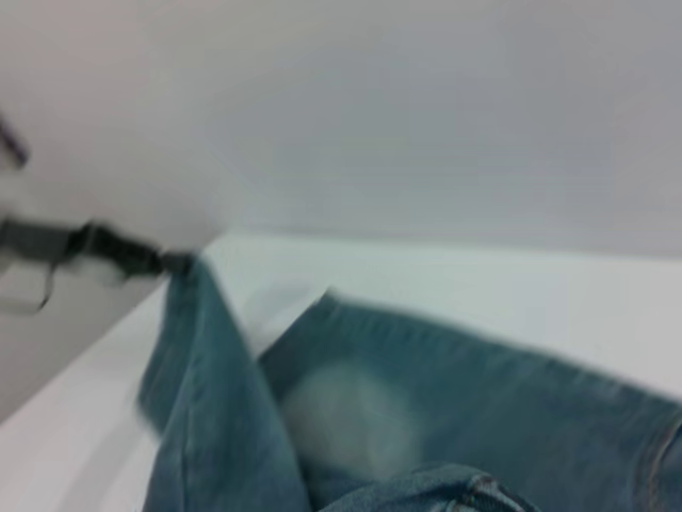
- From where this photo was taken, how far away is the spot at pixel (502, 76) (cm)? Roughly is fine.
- That's 42 cm.
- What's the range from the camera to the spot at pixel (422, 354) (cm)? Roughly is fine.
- It's about 50 cm away.
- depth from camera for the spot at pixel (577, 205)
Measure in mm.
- I'd estimate 457 mm.
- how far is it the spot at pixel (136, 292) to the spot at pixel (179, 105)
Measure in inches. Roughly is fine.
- That's roughly 25 in.
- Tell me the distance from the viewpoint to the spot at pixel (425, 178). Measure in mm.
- The spot at pixel (425, 178) sits about 533 mm away.
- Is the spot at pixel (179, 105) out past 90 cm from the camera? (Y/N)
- N
